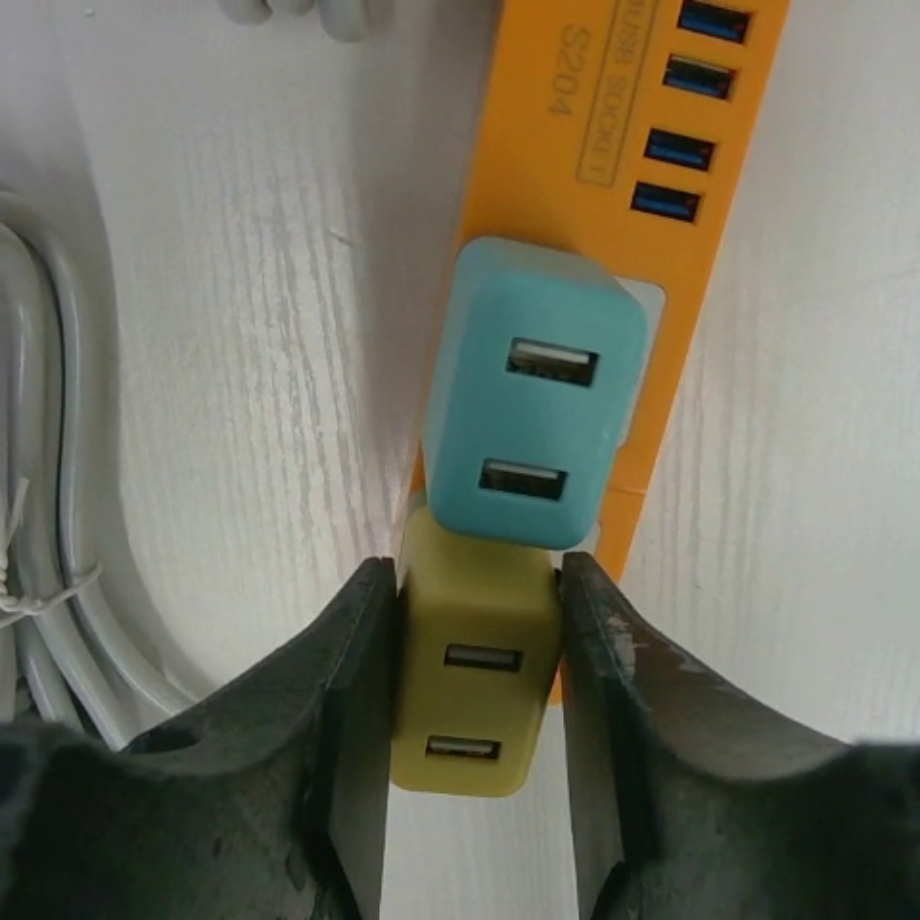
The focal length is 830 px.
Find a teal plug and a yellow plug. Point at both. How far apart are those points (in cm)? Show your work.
Teal plug: at (543, 344), depth ≈ 11.7 cm
Yellow plug: at (482, 589), depth ≈ 12.5 cm
Gap across the image ≈ 3.7 cm
Depth gap = 12.5 - 11.7 = 0.8 cm
Total distance = √(gap across the image² + depth gap²) = √(3.7² + 0.8²) = 3.8 cm
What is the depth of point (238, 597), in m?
0.21
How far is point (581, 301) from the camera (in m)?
0.11
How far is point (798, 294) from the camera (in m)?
0.19
